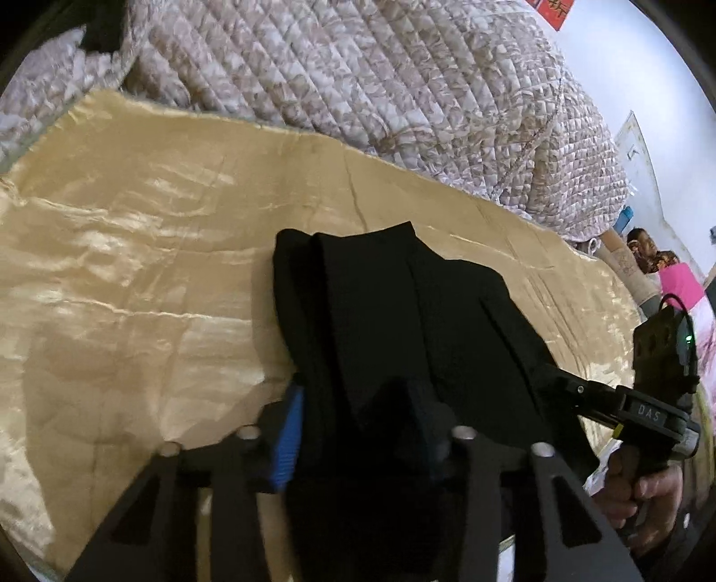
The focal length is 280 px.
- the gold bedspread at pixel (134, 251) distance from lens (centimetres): 14
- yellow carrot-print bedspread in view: 0
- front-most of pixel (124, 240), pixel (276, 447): pixel (276, 447)
